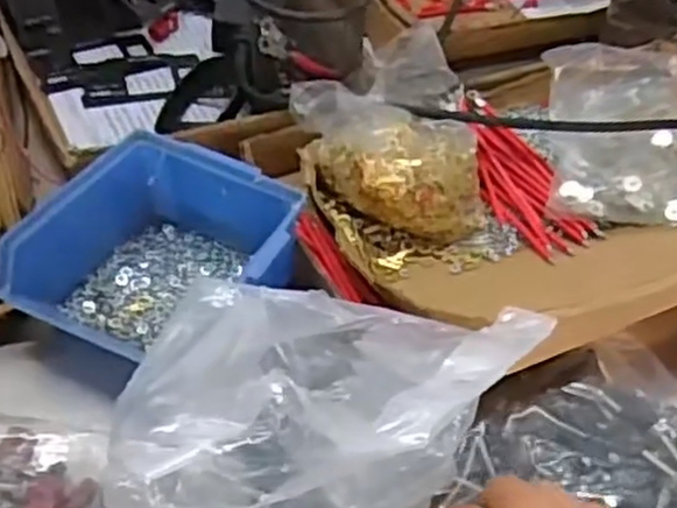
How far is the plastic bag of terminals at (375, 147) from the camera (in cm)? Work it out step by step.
Opposite edges: (376, 52), (466, 237)
Actual size ≈ 13.6 cm
Size in pixels = sqrt((466 - 376)^2 + (237 - 52)^2) = 206 px
Focal length ≈ 840 px
Depth = focal length * actual size / size in pixels = 840 * 13.6 / 206 = 55.5 cm
